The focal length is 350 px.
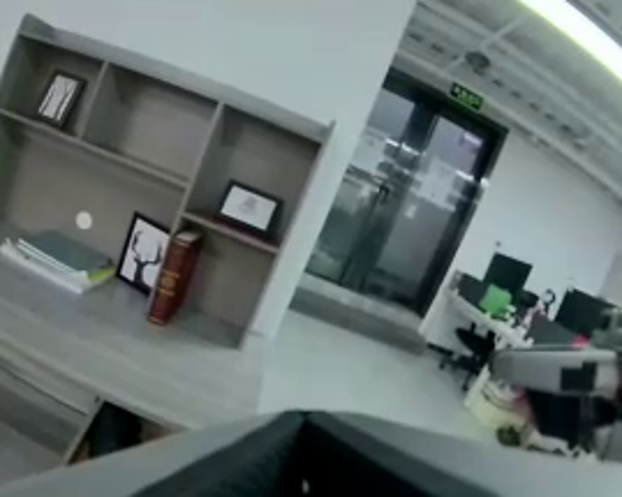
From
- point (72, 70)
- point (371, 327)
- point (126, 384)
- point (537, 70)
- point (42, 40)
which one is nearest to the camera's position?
point (126, 384)

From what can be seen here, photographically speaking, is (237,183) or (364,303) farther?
(364,303)

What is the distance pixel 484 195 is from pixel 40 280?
4.444 metres

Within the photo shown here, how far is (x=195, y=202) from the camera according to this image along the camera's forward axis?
0.871 metres

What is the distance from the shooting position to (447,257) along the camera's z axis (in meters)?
4.311

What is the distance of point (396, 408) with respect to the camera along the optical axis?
261.3 cm

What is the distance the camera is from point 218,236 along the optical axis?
3.142 feet

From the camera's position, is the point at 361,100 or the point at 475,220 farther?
the point at 475,220

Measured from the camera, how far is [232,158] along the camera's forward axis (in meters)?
0.912

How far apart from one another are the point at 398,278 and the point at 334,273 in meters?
0.828

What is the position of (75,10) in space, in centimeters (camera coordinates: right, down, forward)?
(-68.5, -70.9, 77.8)

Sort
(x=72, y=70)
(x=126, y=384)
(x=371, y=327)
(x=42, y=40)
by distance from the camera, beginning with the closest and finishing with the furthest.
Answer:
1. (x=126, y=384)
2. (x=42, y=40)
3. (x=72, y=70)
4. (x=371, y=327)

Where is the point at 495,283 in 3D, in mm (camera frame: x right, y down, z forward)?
(1967, 369, 3506)

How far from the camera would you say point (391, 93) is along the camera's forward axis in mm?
3904

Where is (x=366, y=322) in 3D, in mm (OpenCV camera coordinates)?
(650, 862, 4005)

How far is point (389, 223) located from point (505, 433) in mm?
2577

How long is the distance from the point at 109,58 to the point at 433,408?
3.207m

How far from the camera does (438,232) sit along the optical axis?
4.276 meters

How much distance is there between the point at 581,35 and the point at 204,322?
226.2cm

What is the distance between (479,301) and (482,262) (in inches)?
39.25

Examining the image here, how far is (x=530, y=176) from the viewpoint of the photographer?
13.397ft

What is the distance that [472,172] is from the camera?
4.163 metres
